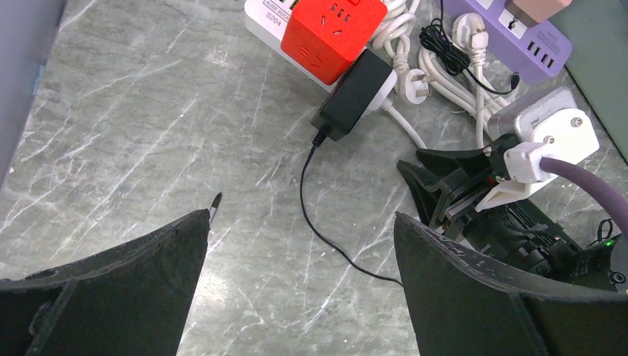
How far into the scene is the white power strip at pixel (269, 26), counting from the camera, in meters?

0.293 meters.

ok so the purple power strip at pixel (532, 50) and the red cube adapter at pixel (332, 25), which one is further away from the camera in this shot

The purple power strip.

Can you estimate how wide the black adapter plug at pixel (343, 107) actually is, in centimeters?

3.1 centimeters.

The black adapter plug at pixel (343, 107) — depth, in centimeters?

26.3 centimeters.

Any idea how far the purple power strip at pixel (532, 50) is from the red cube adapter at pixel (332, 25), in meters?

0.252 meters.

